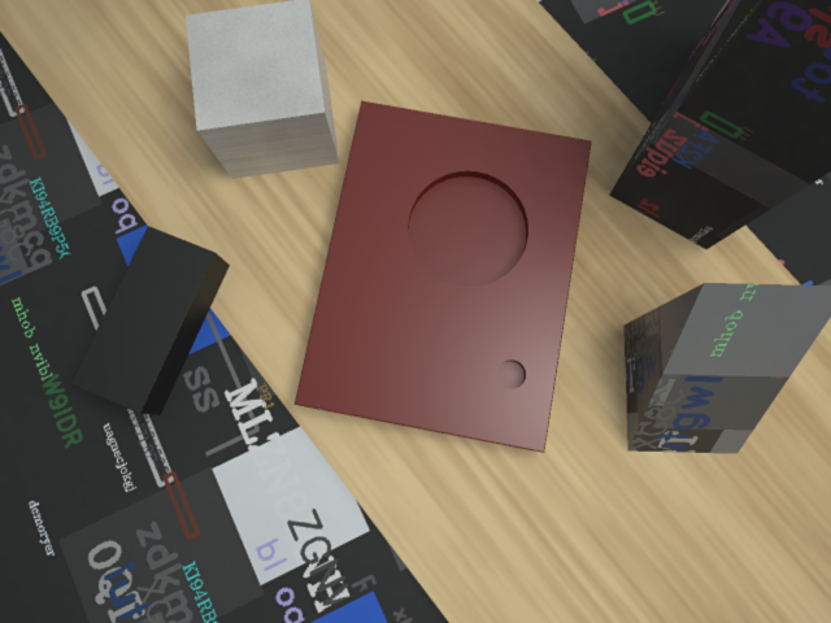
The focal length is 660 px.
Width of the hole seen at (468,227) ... 2.0 inches
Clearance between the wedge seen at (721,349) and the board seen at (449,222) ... 1.1 inches
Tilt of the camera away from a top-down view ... 10°
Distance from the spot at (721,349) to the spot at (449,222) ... 4.8 inches
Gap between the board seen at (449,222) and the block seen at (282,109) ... 0.2 inches
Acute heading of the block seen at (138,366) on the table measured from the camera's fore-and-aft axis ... 23°
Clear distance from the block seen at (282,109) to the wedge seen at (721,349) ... 5.7 inches
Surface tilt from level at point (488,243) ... 0°
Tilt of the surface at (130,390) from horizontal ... 0°
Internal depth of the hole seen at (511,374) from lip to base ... 0.2 inches
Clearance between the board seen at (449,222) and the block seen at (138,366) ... 1.7 inches
